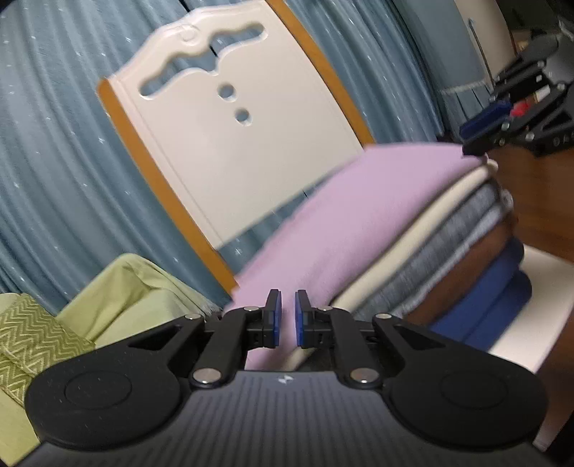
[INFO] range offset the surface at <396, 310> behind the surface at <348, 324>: 6.2 centimetres
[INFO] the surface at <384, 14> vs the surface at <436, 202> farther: the surface at <384, 14>
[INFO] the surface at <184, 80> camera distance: 32.9 centimetres
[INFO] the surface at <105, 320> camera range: 75.0 centimetres
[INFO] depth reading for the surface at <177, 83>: 32.4 centimetres
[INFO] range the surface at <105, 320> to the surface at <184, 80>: 83.4 centimetres
